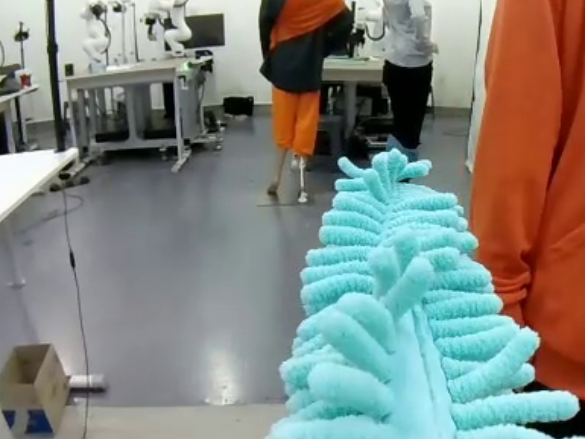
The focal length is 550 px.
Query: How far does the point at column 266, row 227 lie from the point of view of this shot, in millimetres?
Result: 3241 millimetres
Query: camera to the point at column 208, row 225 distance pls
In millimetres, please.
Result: 3295 millimetres
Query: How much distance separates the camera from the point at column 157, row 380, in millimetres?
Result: 1990 millimetres
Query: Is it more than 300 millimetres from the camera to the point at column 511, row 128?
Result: yes
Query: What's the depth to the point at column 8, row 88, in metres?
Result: 3.733 metres
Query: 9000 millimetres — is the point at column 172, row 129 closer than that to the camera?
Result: yes
